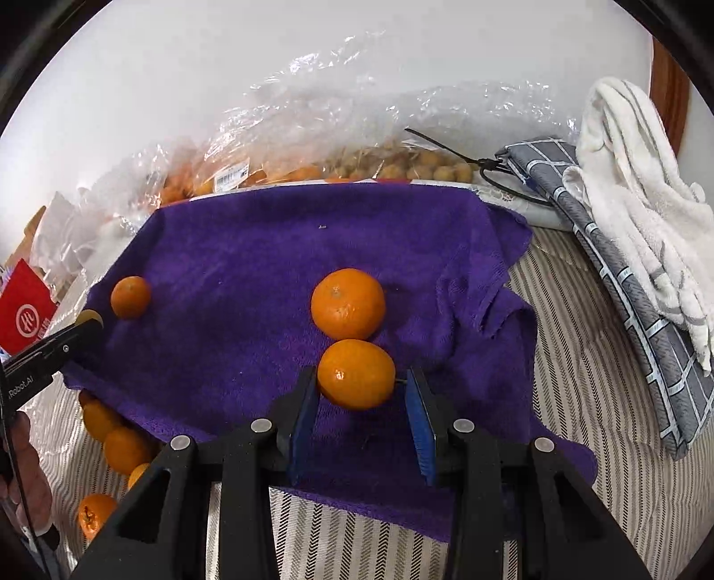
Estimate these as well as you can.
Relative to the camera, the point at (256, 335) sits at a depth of 6 inches.
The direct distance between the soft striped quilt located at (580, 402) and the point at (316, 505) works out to 6 inches.
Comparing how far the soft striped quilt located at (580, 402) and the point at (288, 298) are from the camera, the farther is the point at (288, 298).
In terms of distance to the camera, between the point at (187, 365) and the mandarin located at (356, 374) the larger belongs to the point at (187, 365).
